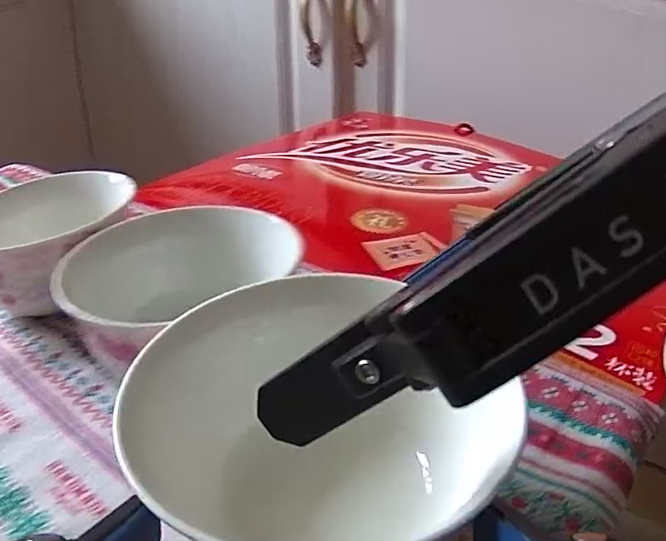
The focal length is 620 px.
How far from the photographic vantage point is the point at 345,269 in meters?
0.384

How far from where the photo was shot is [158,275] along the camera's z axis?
300 millimetres

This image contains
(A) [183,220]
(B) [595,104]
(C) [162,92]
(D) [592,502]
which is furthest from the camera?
(C) [162,92]

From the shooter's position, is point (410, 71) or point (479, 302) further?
point (410, 71)

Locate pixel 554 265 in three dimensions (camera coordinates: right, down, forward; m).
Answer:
(0.034, -0.001, 0.092)

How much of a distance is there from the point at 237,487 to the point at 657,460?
0.804 m

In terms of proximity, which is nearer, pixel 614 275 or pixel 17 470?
pixel 614 275

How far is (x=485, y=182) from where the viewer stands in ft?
1.693

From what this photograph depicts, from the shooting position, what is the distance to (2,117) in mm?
1049

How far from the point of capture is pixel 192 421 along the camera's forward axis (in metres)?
0.171

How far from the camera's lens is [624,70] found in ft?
1.957

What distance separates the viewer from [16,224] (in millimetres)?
349

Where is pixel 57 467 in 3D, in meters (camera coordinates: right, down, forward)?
(-0.111, 0.077, 0.224)

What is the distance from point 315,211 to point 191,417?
300mm

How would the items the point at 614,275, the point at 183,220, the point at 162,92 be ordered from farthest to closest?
the point at 162,92 → the point at 183,220 → the point at 614,275

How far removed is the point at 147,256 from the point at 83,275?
0.124 feet

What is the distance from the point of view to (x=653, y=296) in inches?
14.52

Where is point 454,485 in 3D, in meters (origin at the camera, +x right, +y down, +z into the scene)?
(0.032, 0.056, 0.155)

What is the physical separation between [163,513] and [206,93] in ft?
3.090

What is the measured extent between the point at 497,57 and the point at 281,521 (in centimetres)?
64.8

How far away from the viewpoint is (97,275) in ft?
0.915

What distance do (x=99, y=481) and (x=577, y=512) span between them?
181mm

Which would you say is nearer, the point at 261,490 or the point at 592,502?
the point at 261,490
